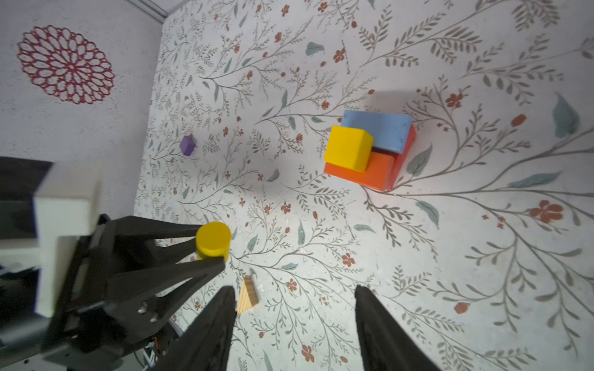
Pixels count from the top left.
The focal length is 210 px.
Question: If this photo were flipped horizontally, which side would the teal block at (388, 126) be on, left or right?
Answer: left

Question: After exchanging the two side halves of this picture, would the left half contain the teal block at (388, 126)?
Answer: yes

